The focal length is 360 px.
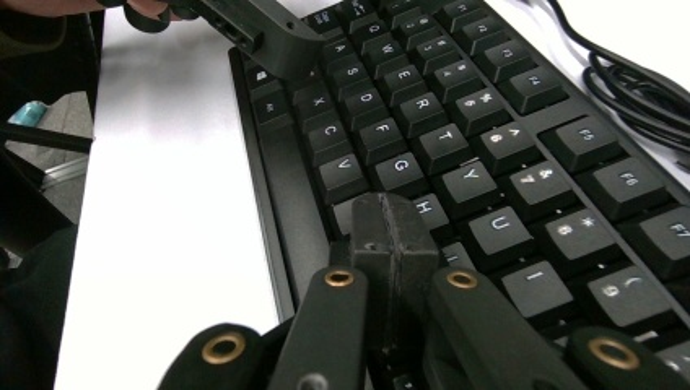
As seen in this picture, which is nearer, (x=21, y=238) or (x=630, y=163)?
(x=630, y=163)

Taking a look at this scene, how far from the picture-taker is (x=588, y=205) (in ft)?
0.35

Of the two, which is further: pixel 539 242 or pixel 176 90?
pixel 176 90

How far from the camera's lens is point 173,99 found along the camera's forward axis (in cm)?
20.6

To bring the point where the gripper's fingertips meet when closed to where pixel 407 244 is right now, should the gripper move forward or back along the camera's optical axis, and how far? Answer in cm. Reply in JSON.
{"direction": "back", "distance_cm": 4.1}

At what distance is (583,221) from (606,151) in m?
0.03

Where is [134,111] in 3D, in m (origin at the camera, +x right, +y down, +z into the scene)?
(-0.125, -0.050, 0.209)

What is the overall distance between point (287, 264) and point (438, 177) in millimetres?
61

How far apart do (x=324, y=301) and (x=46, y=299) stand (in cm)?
25.8

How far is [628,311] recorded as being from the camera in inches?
3.48

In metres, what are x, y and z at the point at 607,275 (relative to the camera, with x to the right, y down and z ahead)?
(0.070, 0.022, 0.094)

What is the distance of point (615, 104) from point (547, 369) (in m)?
0.13

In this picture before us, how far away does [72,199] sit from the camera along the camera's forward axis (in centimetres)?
114.9

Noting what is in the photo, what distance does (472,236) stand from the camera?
109mm

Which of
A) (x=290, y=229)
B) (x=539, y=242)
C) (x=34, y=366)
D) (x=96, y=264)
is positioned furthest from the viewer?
(x=34, y=366)

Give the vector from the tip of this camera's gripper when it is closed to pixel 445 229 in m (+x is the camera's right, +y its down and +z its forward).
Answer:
(0.023, 0.005, 0.000)

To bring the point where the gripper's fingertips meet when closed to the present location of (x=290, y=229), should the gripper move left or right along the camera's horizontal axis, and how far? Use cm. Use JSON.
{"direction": "left", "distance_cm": 2.8}

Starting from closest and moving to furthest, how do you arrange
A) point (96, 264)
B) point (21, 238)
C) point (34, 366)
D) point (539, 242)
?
point (539, 242), point (96, 264), point (34, 366), point (21, 238)

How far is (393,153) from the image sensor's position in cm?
13.3

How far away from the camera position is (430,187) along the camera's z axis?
0.13 metres

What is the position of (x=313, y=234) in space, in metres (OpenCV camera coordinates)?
(-0.011, 0.014, 0.123)

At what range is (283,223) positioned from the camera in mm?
129

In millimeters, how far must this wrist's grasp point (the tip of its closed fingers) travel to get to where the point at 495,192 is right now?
41

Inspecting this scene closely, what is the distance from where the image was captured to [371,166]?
5.21 inches

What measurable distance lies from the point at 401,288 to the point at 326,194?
0.07 metres

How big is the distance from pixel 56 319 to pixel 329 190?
0.680ft

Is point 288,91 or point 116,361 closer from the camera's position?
point 116,361
